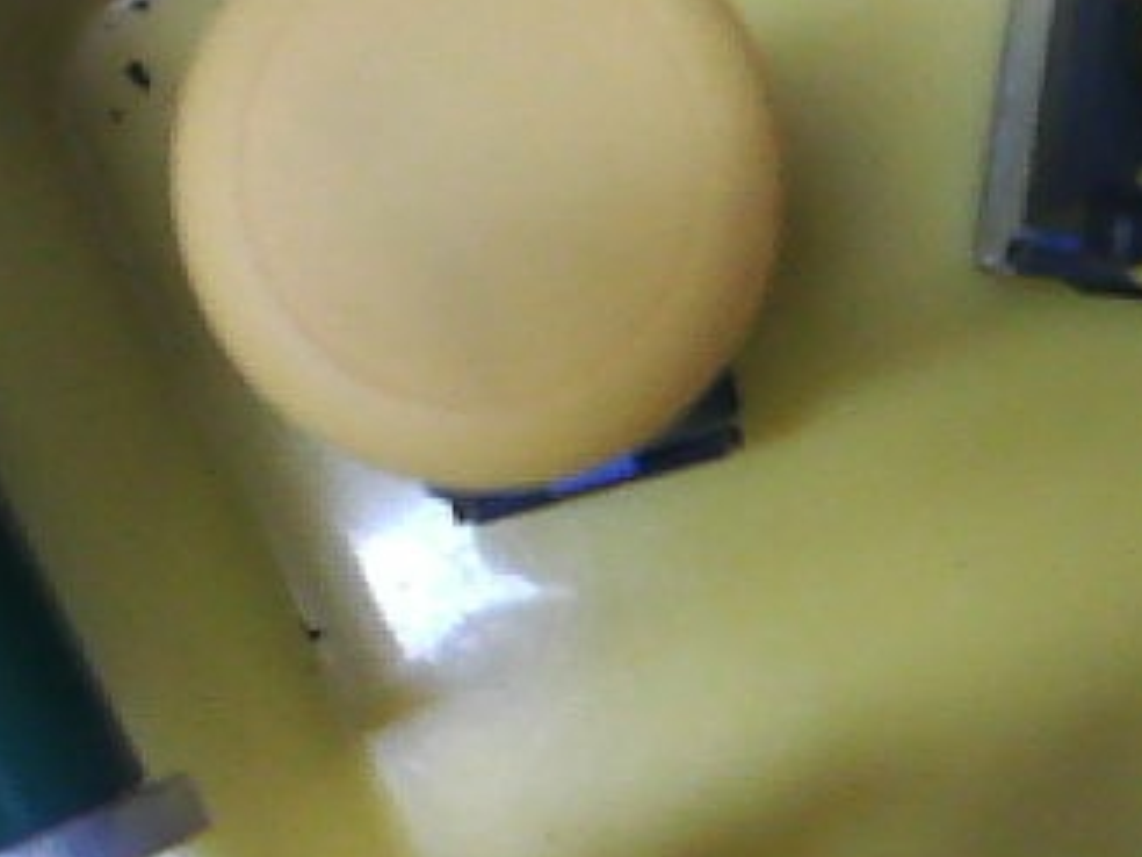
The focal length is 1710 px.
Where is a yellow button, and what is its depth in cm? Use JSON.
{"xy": [475, 155], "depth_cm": 10.6}
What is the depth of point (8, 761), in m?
0.12
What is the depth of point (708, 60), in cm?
10.7
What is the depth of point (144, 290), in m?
0.18
